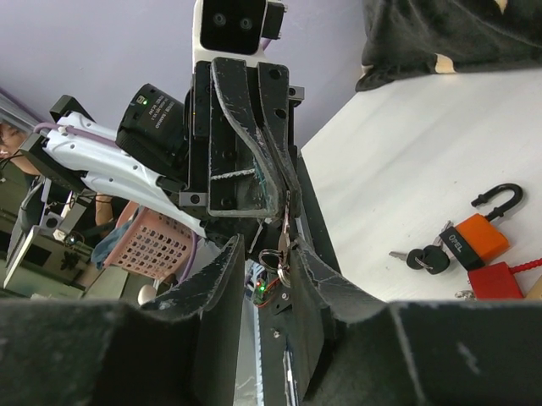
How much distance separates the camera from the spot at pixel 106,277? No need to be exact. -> Roughly 182 in.
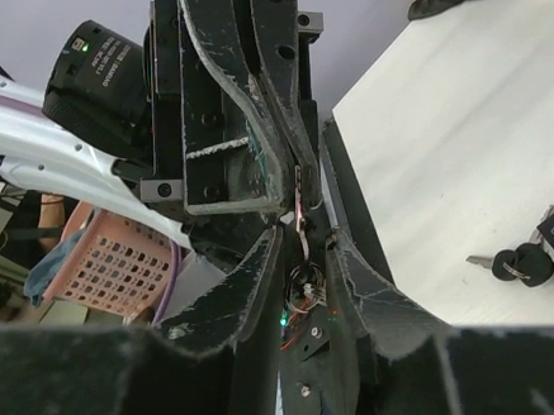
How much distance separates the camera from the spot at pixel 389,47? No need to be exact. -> Roughly 26 in.
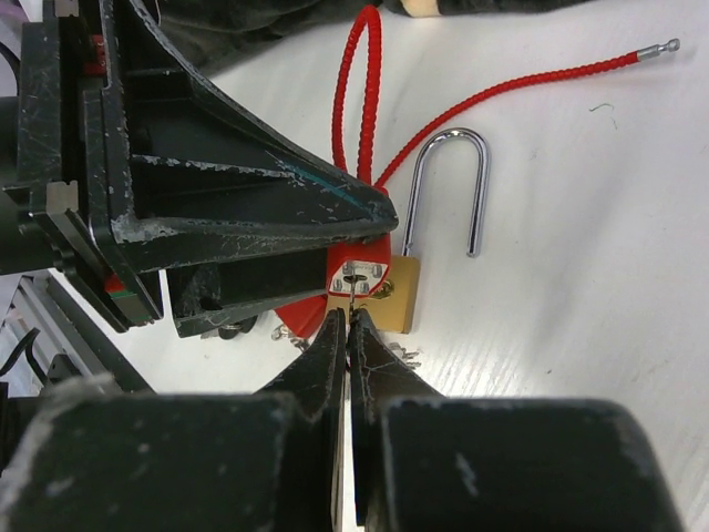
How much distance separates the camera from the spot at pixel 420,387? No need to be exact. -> Roughly 3 in.
